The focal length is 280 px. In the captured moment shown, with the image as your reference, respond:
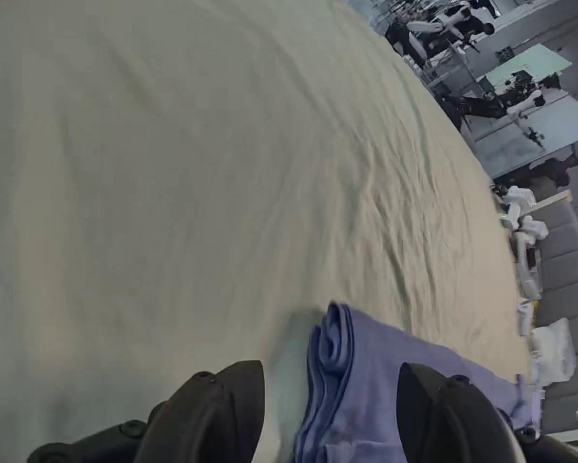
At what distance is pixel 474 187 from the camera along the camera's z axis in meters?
0.70

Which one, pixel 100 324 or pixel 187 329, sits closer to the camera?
pixel 100 324

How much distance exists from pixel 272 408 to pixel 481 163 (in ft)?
11.61

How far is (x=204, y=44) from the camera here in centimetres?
21.4

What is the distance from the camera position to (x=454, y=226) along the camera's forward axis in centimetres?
43.0

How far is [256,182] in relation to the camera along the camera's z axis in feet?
0.63

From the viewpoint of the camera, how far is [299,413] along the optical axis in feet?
0.47

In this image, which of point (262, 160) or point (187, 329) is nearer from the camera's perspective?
point (187, 329)

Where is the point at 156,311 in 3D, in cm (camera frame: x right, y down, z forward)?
(-6.6, 3.7, 12.3)

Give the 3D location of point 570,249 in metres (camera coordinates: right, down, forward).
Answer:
(1.282, 0.058, 0.809)

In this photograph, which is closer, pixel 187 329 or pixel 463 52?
pixel 187 329

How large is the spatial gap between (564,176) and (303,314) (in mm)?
4454

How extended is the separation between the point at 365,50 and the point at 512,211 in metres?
0.90

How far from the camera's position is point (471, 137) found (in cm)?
237.9

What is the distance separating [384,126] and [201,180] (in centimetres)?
31.6

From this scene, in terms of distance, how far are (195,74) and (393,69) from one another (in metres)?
0.61

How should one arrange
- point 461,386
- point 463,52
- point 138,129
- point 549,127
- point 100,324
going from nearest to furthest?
point 461,386
point 100,324
point 138,129
point 549,127
point 463,52

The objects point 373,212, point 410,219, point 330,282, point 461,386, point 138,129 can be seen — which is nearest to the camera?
point 461,386

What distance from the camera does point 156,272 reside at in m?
0.13

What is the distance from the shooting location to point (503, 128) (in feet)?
8.71

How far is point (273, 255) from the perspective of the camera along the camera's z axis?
0.584 feet

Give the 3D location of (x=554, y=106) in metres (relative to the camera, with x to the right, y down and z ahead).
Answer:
(3.091, -1.638, 2.029)

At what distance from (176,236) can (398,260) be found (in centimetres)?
21.4
